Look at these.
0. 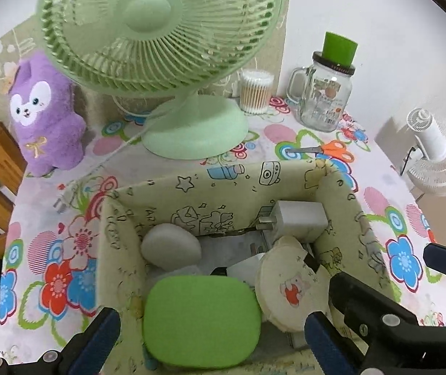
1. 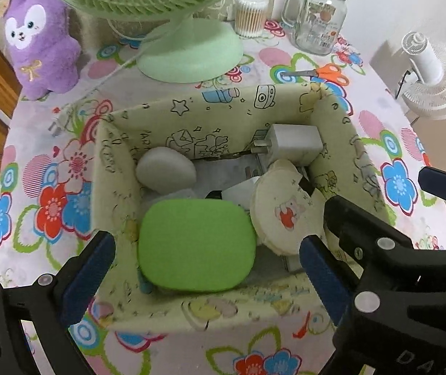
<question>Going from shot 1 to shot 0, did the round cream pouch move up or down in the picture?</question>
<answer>down</answer>
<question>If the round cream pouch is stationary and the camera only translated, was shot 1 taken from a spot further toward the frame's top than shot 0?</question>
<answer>no</answer>
